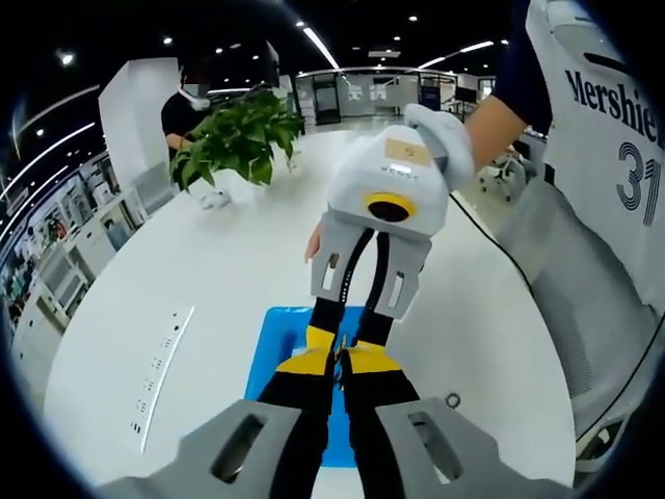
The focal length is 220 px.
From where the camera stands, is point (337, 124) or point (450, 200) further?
point (337, 124)

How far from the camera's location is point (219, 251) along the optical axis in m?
0.441

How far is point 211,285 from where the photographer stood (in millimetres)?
357

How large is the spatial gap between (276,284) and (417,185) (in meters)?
0.293

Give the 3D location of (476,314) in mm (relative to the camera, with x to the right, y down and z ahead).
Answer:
(200, 90, 254)

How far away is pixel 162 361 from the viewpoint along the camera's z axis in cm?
22.8

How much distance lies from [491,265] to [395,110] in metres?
6.394

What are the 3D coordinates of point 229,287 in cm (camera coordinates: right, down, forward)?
(-18.7, 6.4, 35.0)

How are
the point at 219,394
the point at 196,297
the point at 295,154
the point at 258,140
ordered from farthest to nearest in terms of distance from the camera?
the point at 295,154
the point at 258,140
the point at 196,297
the point at 219,394

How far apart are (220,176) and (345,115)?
6128 mm

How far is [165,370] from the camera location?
8.50 inches

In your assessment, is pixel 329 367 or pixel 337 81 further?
pixel 337 81

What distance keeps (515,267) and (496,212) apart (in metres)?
1.952

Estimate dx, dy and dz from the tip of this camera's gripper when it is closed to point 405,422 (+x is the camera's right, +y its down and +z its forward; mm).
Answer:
(17, -9, -70)

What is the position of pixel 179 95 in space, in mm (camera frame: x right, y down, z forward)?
(-957, -955, 817)

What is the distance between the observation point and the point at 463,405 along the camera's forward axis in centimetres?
16.3

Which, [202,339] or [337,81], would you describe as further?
[337,81]

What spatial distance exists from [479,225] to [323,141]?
113.2cm

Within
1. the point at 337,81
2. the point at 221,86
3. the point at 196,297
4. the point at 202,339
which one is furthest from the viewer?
the point at 337,81

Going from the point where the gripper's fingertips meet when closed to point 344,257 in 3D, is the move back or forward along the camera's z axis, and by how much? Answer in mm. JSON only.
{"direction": "forward", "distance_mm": 45}

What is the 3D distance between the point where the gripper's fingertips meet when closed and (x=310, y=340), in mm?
39

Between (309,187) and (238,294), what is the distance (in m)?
0.425

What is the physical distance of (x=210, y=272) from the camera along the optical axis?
38.6cm

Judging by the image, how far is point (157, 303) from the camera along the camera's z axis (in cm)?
32.6

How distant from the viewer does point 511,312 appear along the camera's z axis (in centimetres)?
23.9

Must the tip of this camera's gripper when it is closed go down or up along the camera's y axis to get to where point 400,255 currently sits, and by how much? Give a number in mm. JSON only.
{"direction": "up", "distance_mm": 55}

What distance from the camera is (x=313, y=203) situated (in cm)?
56.4
